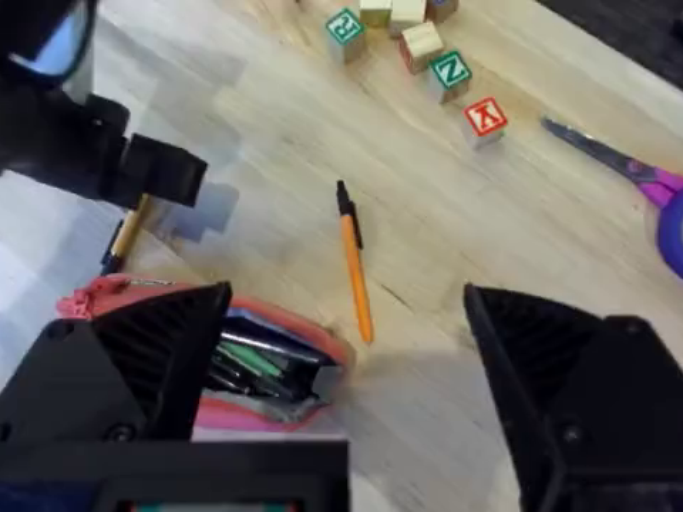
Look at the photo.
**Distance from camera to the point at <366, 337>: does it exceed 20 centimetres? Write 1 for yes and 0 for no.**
1

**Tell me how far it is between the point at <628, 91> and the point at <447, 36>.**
About 18 centimetres.

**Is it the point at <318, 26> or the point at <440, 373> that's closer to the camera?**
the point at <440, 373>

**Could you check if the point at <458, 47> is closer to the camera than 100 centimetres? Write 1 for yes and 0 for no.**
1

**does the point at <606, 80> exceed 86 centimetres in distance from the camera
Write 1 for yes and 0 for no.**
0

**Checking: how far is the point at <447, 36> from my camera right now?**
50 centimetres, roughly.

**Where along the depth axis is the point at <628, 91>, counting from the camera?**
Maybe 48 centimetres.

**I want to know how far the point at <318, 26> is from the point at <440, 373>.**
Roughly 35 centimetres in a straight line.

